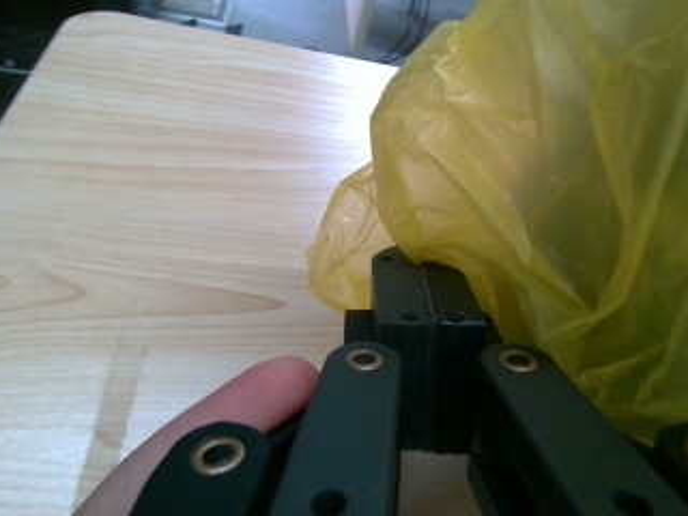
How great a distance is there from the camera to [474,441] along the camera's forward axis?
3.19 inches

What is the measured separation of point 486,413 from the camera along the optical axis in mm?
72

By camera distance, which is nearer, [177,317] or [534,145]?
[534,145]

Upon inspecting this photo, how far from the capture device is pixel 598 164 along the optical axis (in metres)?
0.091

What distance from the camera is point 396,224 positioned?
116 mm

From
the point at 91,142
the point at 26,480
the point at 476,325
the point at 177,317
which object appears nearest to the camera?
the point at 476,325

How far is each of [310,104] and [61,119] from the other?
127mm

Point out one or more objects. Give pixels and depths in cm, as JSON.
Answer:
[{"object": "bag", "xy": [611, 194], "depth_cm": 9.0}]

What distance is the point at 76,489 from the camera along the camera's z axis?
13.9 cm

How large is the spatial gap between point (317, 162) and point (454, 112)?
147 millimetres

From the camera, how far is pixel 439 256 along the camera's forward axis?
0.114 m

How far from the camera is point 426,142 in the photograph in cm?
10.7

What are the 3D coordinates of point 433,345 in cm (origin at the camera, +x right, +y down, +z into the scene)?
(1.6, 1.6, 8.3)

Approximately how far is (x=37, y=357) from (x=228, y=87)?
6.85 inches

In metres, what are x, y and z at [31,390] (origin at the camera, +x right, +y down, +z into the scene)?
(-0.099, 0.042, 0.152)

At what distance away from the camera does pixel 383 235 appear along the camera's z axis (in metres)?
0.137
